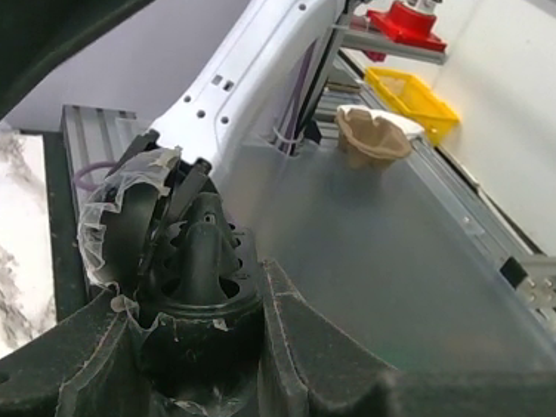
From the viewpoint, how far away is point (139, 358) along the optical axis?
0.114 m

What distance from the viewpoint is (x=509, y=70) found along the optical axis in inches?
101.27

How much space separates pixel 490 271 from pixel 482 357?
0.538 ft

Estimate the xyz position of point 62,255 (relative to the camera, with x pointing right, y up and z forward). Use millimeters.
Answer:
(-196, -42, 513)

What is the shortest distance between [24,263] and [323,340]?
1.507 ft

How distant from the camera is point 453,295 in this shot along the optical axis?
0.678 metres

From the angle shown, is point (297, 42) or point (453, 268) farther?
point (453, 268)

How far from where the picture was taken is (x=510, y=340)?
649 mm

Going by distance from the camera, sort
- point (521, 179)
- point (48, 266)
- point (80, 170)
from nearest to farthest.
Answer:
point (48, 266) → point (80, 170) → point (521, 179)

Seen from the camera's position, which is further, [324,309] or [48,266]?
[324,309]

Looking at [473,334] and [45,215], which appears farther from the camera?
[473,334]

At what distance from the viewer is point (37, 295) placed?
46.9 cm

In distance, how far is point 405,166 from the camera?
89.9 centimetres

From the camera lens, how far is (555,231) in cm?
240.6

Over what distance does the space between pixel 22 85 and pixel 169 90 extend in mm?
646

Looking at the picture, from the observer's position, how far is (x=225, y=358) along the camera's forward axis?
108 millimetres

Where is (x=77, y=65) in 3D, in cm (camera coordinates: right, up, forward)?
(-23.8, 16.9, 66.6)

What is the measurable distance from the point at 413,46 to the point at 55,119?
0.902m

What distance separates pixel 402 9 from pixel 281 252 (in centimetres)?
90.4

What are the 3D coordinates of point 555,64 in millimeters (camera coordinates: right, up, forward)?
(1109, 580, 2401)

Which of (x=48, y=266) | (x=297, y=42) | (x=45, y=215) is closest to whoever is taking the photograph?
(x=297, y=42)

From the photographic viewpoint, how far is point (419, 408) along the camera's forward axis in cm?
3.4

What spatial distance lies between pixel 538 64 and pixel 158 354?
266.9cm
